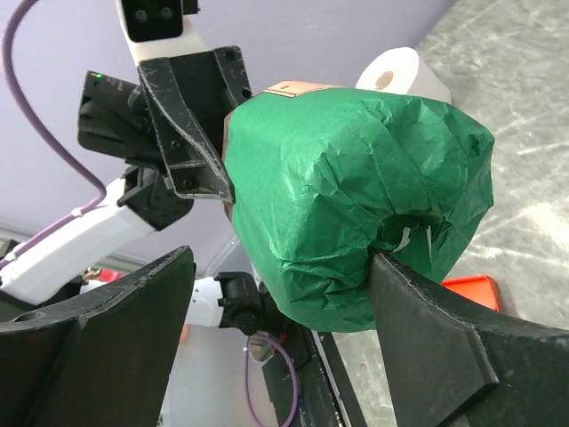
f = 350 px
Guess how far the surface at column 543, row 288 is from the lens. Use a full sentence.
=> From the viewpoint of this photo, the surface at column 543, row 288 is 36.6 cm away.
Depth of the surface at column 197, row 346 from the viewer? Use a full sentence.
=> Along the camera's viewing axis, the surface at column 197, row 346 is 82.8 cm out.
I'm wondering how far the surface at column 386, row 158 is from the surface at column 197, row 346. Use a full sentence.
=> Measured in 3D, the distance from the surface at column 197, row 346 to the surface at column 386, row 158 is 82.1 cm.
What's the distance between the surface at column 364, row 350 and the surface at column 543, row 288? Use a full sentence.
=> As the crow flies, the surface at column 364, row 350 to the surface at column 543, row 288 is 24.1 cm.
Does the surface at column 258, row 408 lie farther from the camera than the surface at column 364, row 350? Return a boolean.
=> True
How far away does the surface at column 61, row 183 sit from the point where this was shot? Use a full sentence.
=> The distance between the lens and the surface at column 61, row 183 is 67.2 cm.
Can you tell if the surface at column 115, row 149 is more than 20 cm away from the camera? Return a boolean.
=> True
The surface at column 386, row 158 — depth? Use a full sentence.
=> The surface at column 386, row 158 has a depth from the camera of 12.6 cm.
